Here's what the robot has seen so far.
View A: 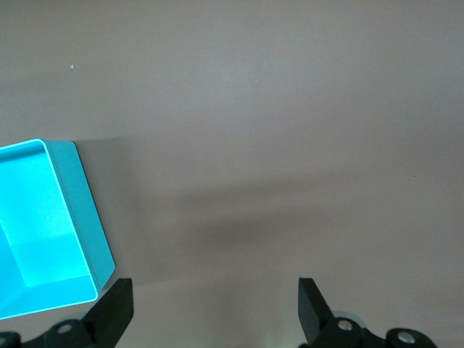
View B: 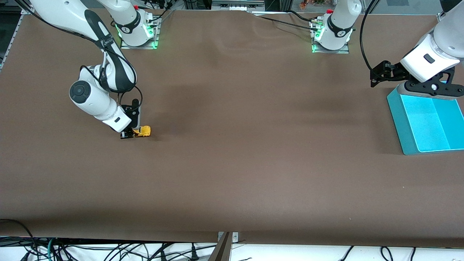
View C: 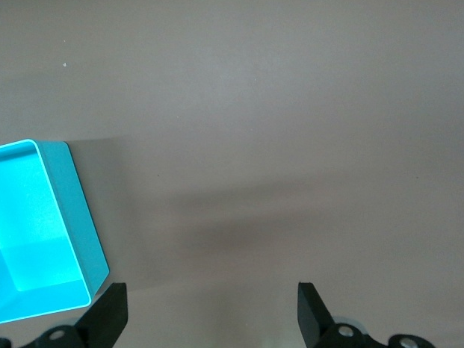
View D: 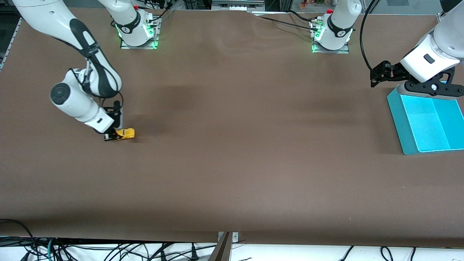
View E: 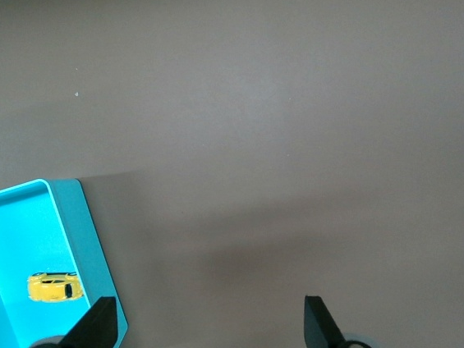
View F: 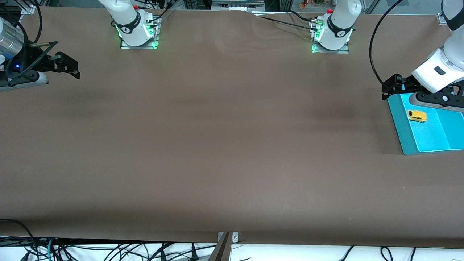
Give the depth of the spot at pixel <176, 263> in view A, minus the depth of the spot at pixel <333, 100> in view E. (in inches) 3.9 inches
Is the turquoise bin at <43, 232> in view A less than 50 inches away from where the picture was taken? yes
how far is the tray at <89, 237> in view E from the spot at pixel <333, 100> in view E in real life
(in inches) roughly 18.6 inches
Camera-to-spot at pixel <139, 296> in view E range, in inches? roughly 23.1 inches
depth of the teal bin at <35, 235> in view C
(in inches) roughly 24.2 inches
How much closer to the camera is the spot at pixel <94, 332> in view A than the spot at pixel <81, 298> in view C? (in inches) 17.6 inches
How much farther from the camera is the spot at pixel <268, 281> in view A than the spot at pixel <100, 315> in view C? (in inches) 20.5 inches
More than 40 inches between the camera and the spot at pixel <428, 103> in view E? no
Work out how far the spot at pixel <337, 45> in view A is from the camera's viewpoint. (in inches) roughly 21.0 inches
